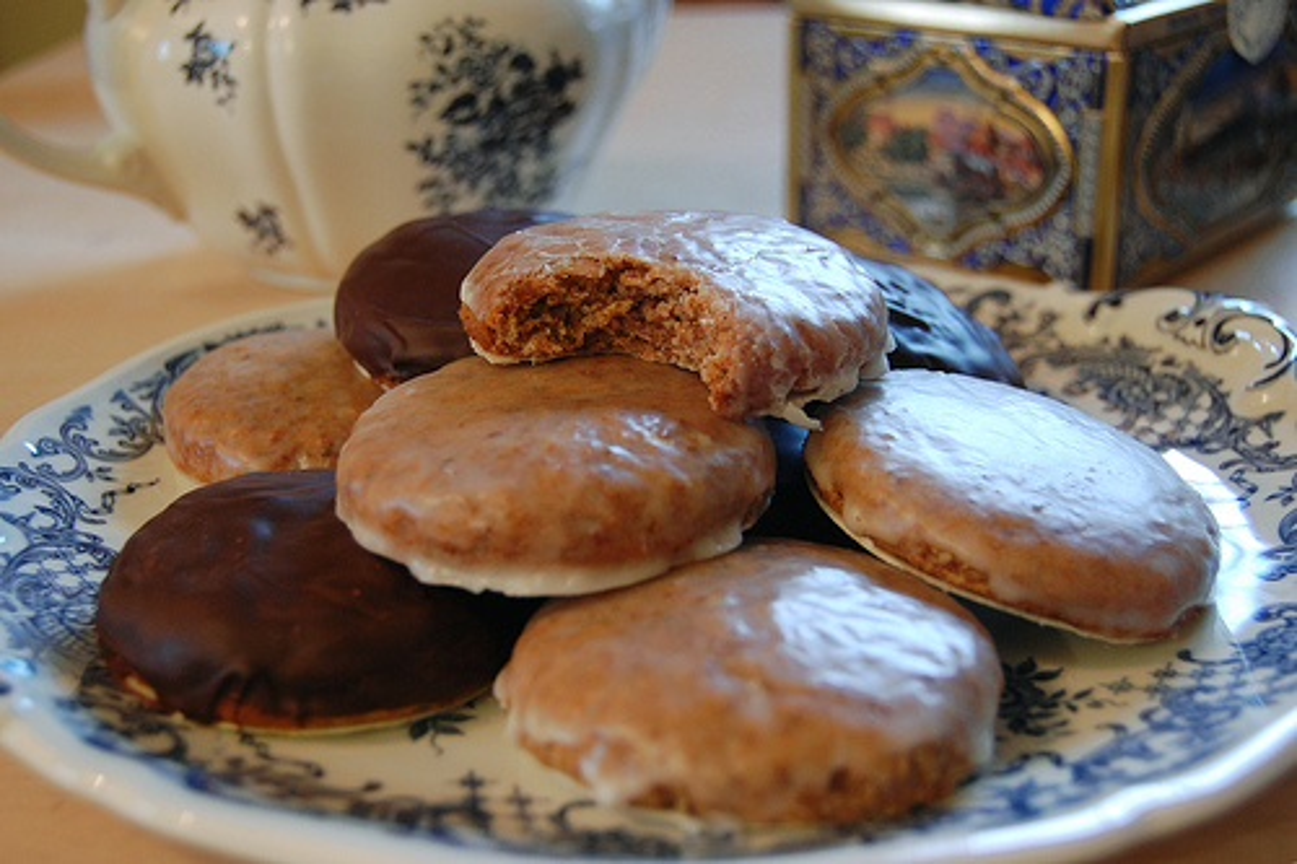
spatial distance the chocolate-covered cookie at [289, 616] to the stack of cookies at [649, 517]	5.6 centimeters
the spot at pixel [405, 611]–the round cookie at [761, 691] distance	6.1 centimeters
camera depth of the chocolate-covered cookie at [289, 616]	30.7 centimeters
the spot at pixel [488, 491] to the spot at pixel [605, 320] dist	5.5 centimeters
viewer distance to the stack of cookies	30.5 centimeters
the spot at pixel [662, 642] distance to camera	29.0 centimeters
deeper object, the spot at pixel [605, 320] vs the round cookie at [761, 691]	The spot at pixel [605, 320]
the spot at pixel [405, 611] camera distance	31.1 centimeters
